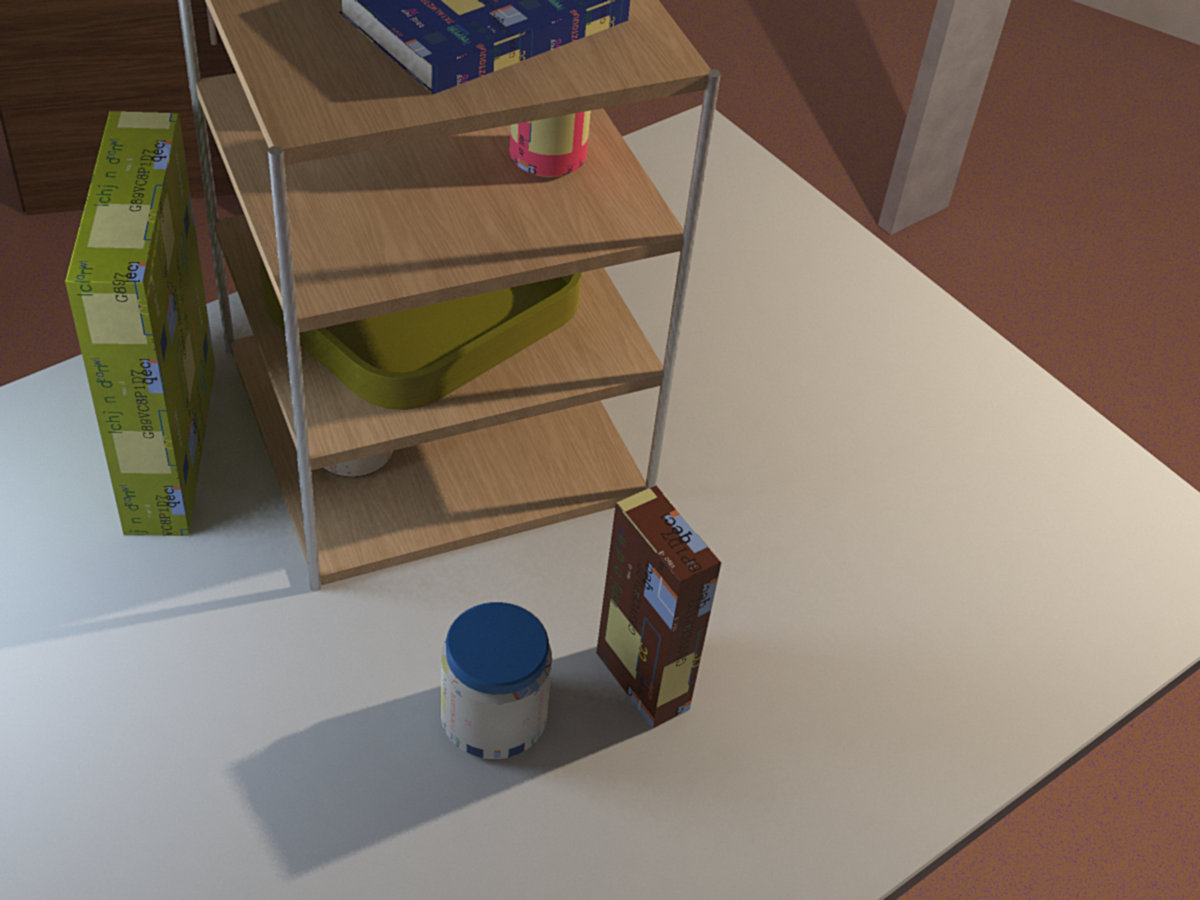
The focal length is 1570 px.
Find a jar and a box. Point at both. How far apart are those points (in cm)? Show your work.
Jar: pixel (495, 680), depth ≈ 118.9 cm
Box: pixel (656, 605), depth ≈ 120.0 cm
Difference across the image ≈ 13.4 cm
Depth difference = 120.0 − 118.9 = 1.1 cm
Total distance = √(difference across the image² + depth difference²) = √(13.4² + 1.1²) = 13.4 cm
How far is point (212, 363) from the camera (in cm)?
151.7
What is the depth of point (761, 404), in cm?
155.9
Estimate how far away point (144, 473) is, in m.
1.329
